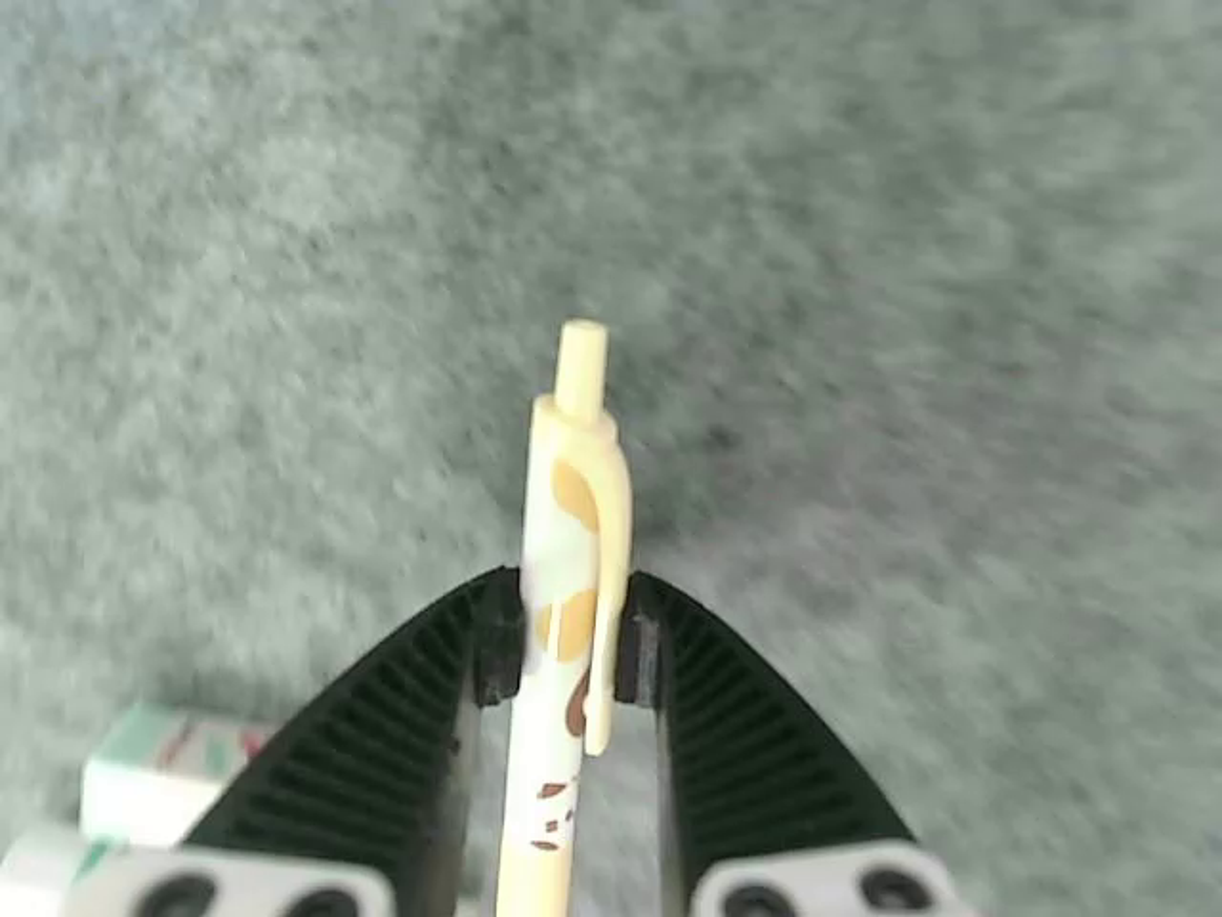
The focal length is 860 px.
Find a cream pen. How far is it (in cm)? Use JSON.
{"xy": [569, 554], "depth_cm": 11.5}
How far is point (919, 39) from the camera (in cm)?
10.2
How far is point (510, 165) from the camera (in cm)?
10.8
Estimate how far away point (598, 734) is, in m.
0.127
